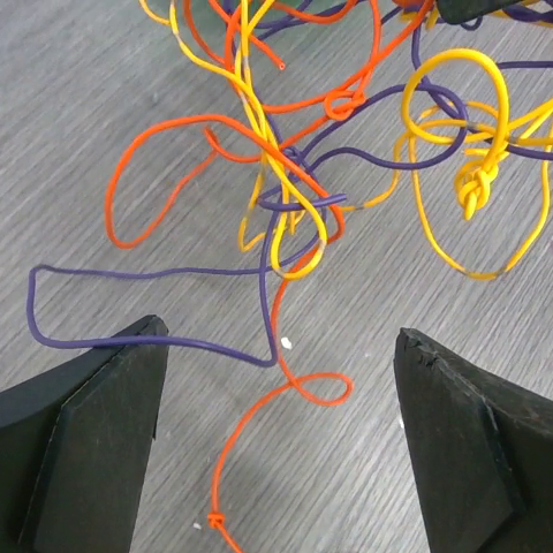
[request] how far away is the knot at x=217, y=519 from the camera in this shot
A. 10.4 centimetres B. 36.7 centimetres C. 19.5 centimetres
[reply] C
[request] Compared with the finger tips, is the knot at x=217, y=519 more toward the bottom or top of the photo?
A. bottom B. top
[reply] A
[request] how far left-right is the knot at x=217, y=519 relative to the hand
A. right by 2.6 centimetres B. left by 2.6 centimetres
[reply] B
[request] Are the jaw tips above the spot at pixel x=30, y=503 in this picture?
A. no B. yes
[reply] B
